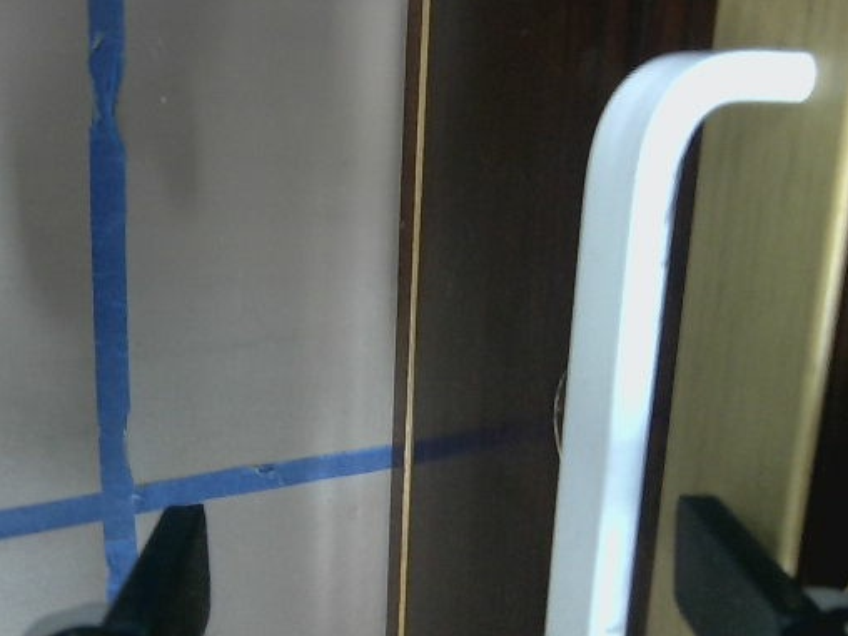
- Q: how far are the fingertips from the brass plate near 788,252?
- around 0.085 m
